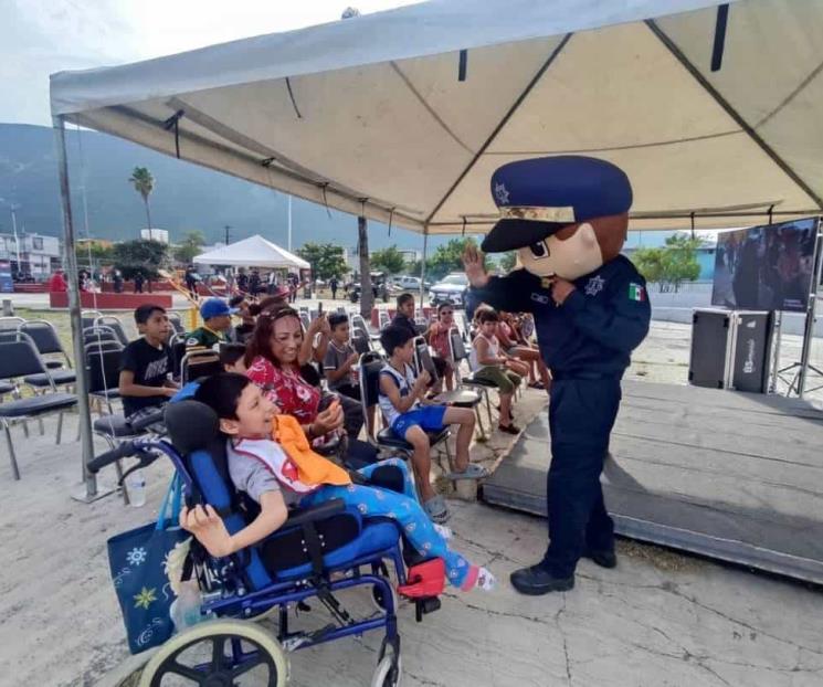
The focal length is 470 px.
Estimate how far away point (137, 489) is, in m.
3.165
